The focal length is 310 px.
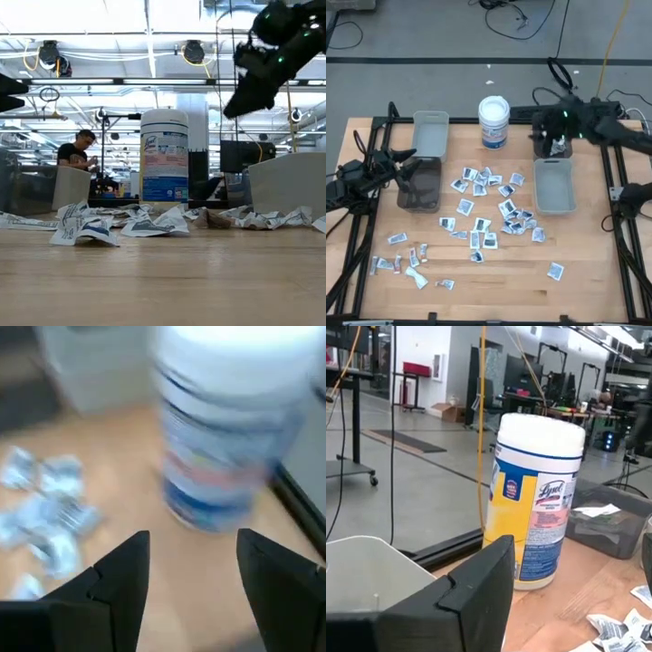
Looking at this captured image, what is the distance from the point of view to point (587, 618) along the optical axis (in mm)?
348

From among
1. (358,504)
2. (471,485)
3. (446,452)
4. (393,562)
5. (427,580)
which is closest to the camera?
(427,580)

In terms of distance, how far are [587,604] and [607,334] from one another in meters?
5.061

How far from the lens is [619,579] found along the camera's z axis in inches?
17.12

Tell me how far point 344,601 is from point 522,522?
0.195 m

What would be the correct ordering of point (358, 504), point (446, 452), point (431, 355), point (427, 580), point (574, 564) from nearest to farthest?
point (427, 580) → point (574, 564) → point (358, 504) → point (446, 452) → point (431, 355)

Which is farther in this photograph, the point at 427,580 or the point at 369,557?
the point at 369,557

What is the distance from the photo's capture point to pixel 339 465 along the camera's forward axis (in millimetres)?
2943

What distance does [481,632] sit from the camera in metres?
0.072

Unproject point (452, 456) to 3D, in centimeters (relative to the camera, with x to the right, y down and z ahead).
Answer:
(-43.3, -40.9, 407.2)

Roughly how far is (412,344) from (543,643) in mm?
6089

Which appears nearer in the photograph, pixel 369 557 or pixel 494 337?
pixel 369 557

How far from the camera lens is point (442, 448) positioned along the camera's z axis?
4.370 m

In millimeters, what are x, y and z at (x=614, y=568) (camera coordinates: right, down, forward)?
(199, 128, 463)

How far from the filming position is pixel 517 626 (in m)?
0.336

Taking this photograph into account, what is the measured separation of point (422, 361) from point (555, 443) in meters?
5.881

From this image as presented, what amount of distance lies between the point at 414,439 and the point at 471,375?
182.8 cm

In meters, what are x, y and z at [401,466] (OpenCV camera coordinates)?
(-0.889, -0.238, 3.457)

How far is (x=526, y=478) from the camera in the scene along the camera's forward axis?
34.6 cm

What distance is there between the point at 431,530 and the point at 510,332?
157.79 inches

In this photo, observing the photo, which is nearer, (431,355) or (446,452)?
(446,452)

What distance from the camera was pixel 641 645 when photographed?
12.04 inches

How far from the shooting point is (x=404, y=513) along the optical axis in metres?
2.402
